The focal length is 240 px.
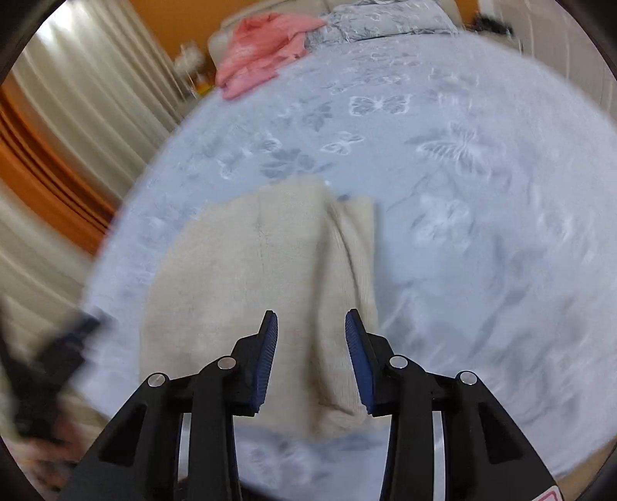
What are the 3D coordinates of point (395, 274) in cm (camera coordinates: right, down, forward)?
(7.4, 1.3, 19.8)

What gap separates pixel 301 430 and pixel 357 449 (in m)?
0.046

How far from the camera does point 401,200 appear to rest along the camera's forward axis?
0.778 feet

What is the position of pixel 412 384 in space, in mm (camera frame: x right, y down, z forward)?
(33, 41, 65)

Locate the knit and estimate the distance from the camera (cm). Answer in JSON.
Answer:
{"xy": [347, 269], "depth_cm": 19.7}

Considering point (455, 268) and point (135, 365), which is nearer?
point (455, 268)

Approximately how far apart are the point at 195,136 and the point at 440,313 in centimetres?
84.5

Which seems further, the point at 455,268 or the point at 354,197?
the point at 354,197

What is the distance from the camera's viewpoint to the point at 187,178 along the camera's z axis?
1.585ft

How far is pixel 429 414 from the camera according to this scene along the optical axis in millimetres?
52

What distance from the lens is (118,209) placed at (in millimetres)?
1057

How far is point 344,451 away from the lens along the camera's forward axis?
0.137m

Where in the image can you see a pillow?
(385, 19)

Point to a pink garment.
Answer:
(266,46)

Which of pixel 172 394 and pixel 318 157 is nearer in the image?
pixel 172 394

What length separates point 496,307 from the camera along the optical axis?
0.152m

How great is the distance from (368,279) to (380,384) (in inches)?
4.99

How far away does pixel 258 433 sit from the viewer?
16.4 centimetres

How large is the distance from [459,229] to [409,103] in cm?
29.6

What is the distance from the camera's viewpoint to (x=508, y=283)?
156mm

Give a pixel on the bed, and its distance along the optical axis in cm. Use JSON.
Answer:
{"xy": [481, 192], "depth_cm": 20.8}
